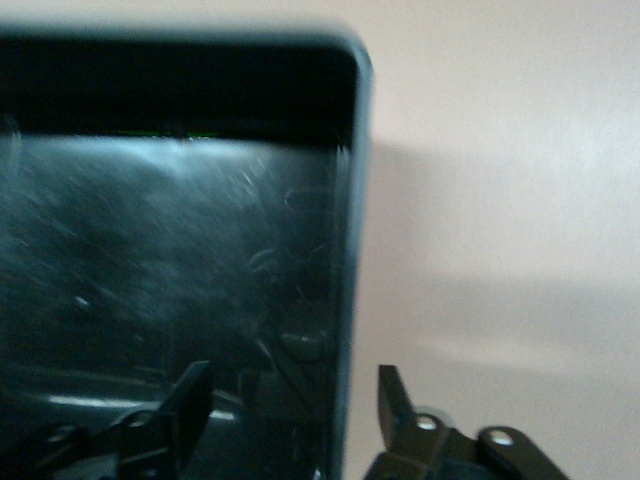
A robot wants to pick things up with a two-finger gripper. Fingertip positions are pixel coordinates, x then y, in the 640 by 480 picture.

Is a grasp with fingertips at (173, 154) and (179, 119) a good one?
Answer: Yes

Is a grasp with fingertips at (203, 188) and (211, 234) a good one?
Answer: No

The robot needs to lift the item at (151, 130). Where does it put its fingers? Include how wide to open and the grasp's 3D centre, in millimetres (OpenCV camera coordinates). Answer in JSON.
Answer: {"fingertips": [[147, 155], [150, 110]], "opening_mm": 26, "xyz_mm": [-100, -62, 221]}

